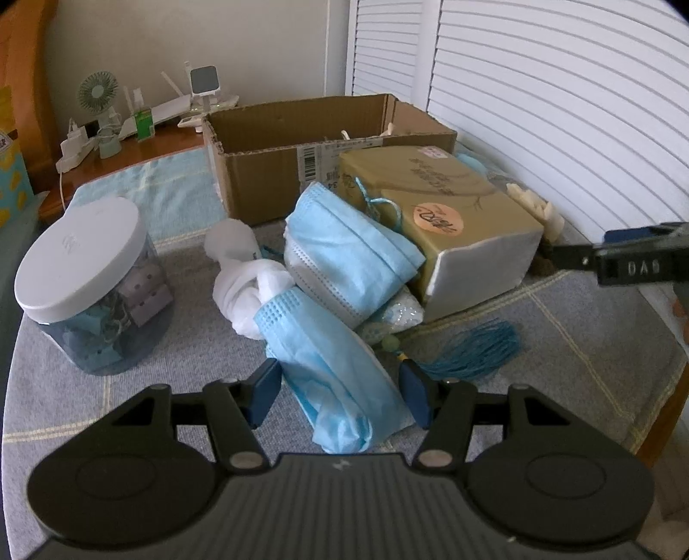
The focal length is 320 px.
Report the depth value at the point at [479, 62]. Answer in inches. Around 14.0in.
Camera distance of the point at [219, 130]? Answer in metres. The point at [219, 130] sits about 0.298m away.
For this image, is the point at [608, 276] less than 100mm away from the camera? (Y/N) N
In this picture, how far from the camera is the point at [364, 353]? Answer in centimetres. That's 14.7cm.
